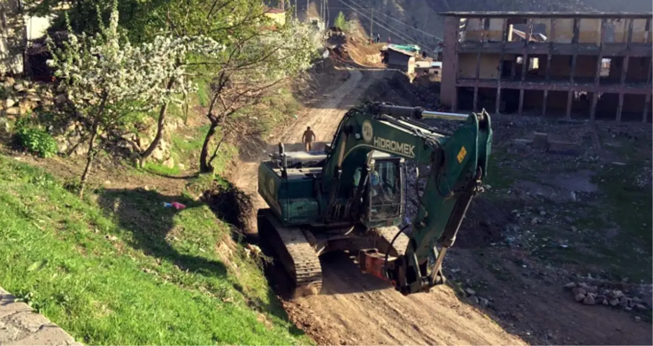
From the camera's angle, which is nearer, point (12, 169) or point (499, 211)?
point (12, 169)

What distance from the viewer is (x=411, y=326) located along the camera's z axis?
1292 cm

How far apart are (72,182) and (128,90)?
9.02 ft

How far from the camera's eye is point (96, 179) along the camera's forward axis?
51.8 ft

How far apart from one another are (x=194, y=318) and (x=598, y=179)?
993 inches

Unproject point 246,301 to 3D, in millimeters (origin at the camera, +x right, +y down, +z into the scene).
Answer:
(-1590, 2559, 11961)

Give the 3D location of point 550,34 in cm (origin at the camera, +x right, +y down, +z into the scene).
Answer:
(1526, -946, 4097)

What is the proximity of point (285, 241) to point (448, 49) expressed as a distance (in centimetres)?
3185

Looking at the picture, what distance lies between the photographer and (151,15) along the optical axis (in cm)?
1766

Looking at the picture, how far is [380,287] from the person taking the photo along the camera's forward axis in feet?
47.6

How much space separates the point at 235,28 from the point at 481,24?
28.6 m

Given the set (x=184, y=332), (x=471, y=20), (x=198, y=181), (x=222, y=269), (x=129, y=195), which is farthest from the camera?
(x=471, y=20)

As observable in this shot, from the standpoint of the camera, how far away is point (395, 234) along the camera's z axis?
1498 cm

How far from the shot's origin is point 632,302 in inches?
643

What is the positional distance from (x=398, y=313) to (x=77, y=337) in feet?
26.7

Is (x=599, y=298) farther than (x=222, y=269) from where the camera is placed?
Yes

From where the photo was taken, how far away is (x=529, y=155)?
32.5 metres

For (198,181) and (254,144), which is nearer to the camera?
(198,181)

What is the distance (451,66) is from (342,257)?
29705 mm

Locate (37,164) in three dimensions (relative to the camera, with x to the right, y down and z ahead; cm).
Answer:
(-712, -21, 1481)

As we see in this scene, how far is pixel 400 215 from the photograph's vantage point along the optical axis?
45.7 feet

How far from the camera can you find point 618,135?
36531 mm

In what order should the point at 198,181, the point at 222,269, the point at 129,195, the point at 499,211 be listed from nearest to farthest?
the point at 222,269, the point at 129,195, the point at 198,181, the point at 499,211
